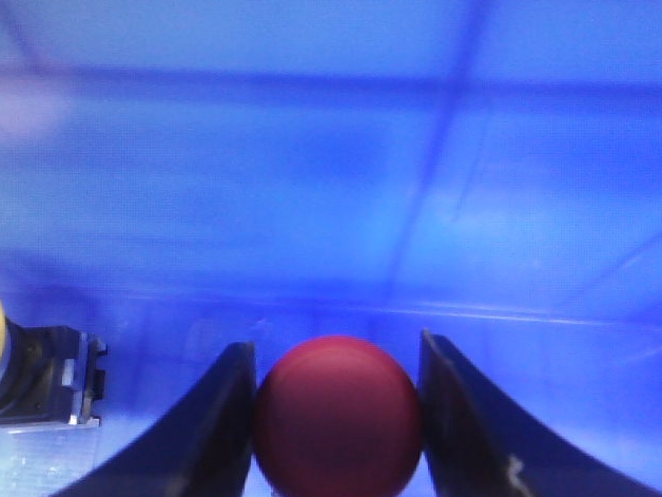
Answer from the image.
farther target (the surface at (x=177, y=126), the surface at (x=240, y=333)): surface at (x=240, y=333)
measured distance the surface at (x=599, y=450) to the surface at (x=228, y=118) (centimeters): 16.3
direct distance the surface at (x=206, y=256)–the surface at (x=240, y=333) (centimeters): 4.9
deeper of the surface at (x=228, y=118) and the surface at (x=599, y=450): surface at (x=599, y=450)
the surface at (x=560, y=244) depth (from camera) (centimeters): 12.8
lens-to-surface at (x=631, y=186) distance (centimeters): 10.2
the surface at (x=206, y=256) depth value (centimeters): 14.7
